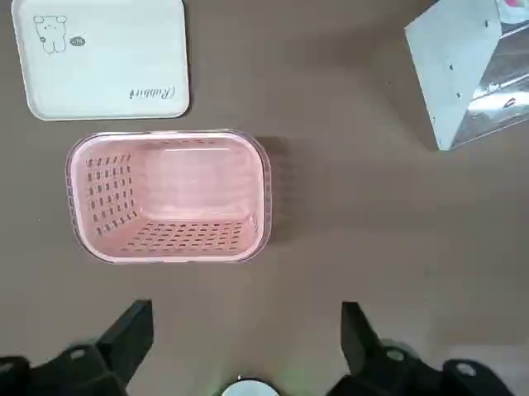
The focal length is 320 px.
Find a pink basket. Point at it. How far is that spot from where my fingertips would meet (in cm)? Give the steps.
Where the fingertips would meet: pixel (249, 306), depth ≈ 15.6 cm
Pink basket: pixel (166, 197), depth ≈ 64.3 cm
Forward = object depth − fingertip depth = 64.3 − 15.6 = 48.7 cm
Right of the fingertips ≈ -19.1 cm
Down from the fingertips ≈ -6.1 cm
Distance = √(forward² + right² + down²) = √(48.7² + (-19.1)² + (-6.1)²) = 52.7 cm
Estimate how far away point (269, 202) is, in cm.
47.0
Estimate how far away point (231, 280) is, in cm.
68.2
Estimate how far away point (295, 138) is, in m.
0.62
